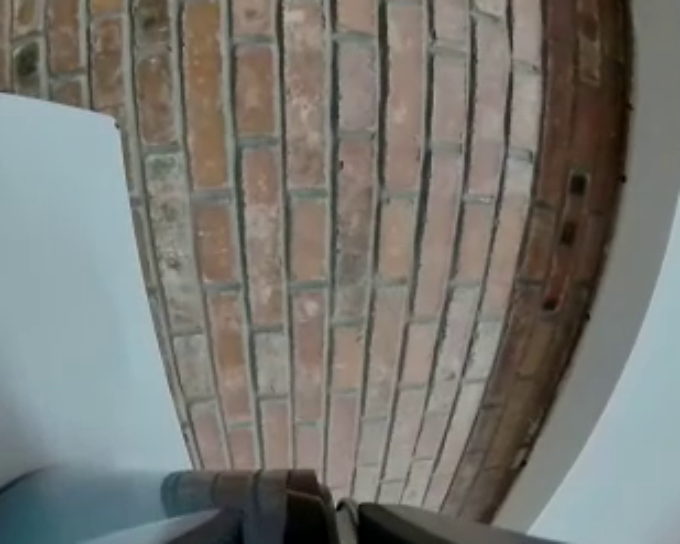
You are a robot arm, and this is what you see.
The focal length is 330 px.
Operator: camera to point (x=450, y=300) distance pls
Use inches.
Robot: 19.4 in
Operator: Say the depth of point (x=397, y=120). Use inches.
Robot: 16.3 in
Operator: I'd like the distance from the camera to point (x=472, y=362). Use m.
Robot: 0.534 m
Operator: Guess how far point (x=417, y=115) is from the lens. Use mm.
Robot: 417 mm
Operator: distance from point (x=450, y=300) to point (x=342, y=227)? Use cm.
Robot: 19.6 cm
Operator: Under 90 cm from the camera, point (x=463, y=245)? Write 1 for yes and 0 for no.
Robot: 1
